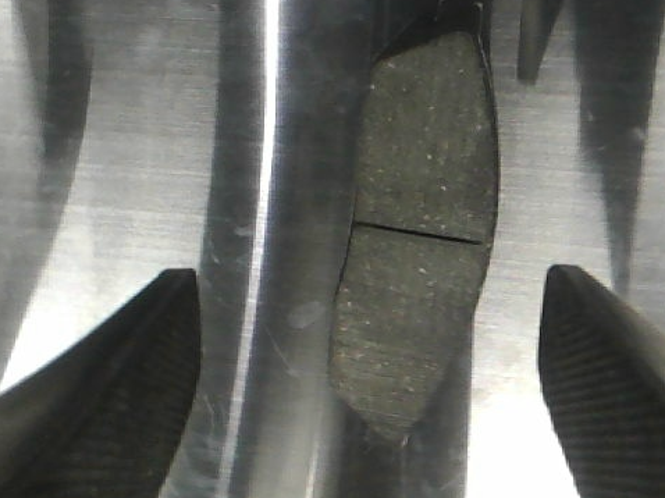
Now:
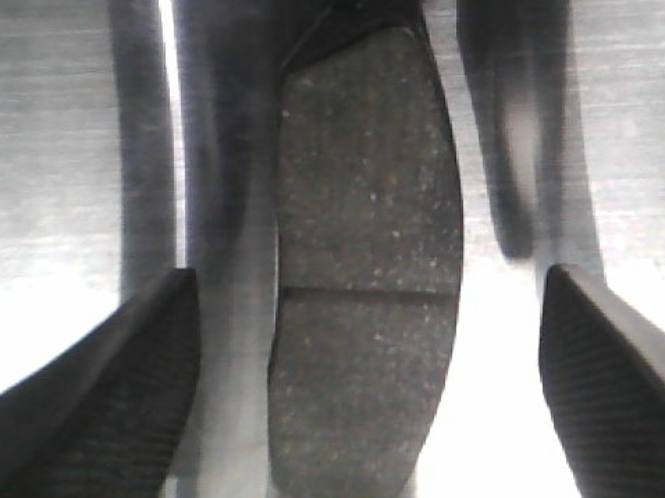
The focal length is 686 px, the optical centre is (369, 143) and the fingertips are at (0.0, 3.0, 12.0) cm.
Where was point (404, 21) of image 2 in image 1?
[466, 29]
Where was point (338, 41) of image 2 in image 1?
[417, 39]
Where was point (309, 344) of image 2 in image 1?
[369, 269]
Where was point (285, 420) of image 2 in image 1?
[343, 330]
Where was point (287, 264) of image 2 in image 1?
[359, 203]
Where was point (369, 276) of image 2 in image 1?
[420, 220]
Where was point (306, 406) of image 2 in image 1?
[361, 320]
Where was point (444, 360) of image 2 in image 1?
[472, 297]
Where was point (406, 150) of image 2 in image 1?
[458, 124]
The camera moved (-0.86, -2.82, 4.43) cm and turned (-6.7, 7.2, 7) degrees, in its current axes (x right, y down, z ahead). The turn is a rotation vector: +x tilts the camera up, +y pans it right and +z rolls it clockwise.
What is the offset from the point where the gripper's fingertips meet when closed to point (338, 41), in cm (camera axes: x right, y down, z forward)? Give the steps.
Match in image 1: (417, 39)
Lens distortion: small
Without the rotation = (417, 39) rotated by (6.7, -7.2, -7) degrees = (313, -45)
Shift in y = -45 - 41 = -86 px
Pixels from centre = -45 - 143 = -188 px
Depth = (focal length * move down - pixels from centre * move ahead) / shift = (686 * (-2.82) - (-188) * 4.43) / (-86) = (-1934.52 - (-832.84)) / (-86) = -1101.68 / (-86) = 12.8 cm
Right of the camera = (x - centre x) * depth / focal length = (338 - 369) * 12.8 / 686 = -0.6 cm
Down from the camera = (y - centre y) * depth / focal length = (41 - 143) * 12.8 / 686 = -1.9 cm
Offset = (right, down, depth) - fingertips = (-0.6, -1.9, 12.8) - (0.0, 3.0, 12.0) = (-0.6, -4.9, 0.8) cm
Would closing now pinch that exact spot? no
